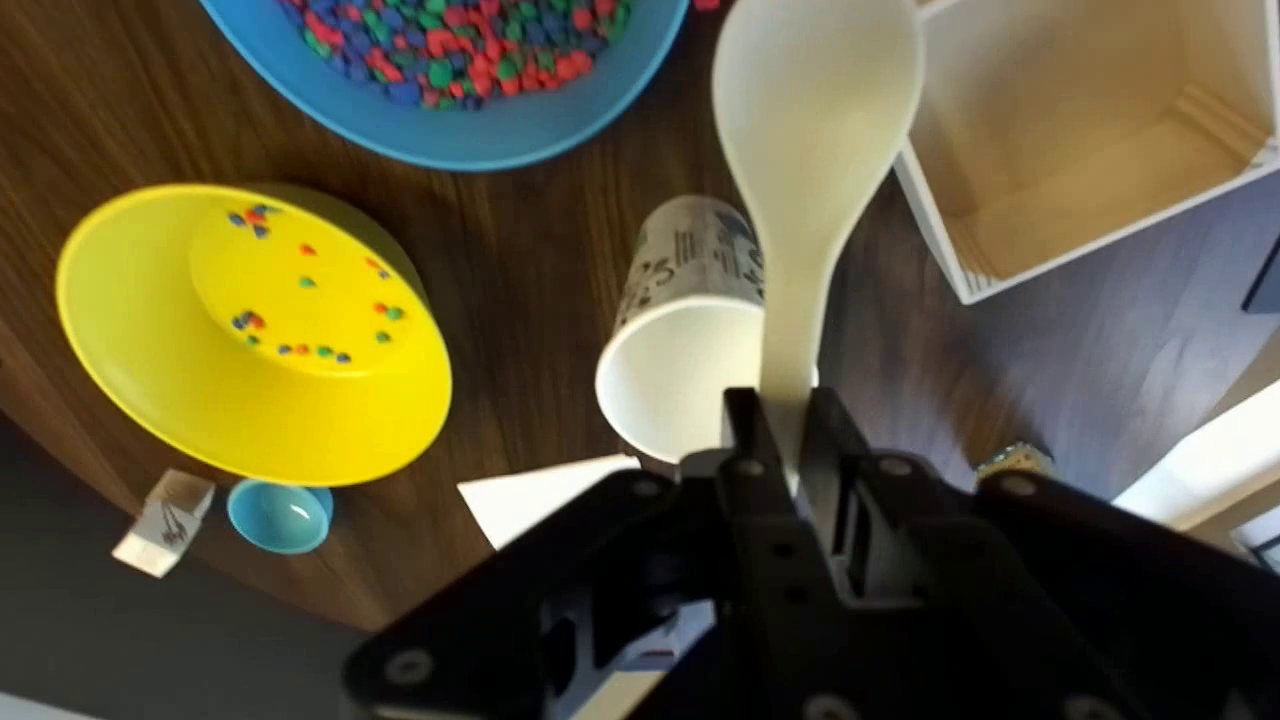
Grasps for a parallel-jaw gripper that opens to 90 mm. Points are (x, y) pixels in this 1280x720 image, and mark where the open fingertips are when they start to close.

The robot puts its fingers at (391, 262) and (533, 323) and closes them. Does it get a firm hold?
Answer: No

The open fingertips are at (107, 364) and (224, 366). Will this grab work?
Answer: Yes

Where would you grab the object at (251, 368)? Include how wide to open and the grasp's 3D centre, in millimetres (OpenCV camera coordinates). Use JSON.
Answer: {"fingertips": [[333, 332], [491, 358]], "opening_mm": 80, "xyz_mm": [-119, -9, 376]}

